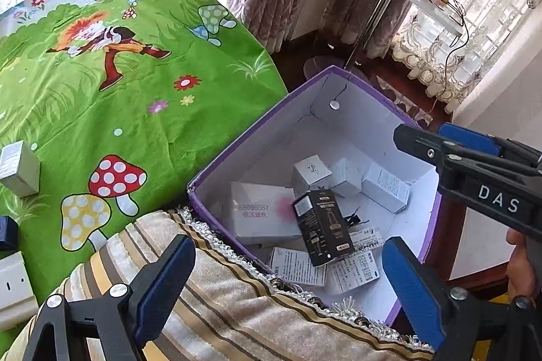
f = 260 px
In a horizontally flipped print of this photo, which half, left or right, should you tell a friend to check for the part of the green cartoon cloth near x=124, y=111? Right.
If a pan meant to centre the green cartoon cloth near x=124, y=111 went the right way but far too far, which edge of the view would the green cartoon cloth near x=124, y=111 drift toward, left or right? Right.
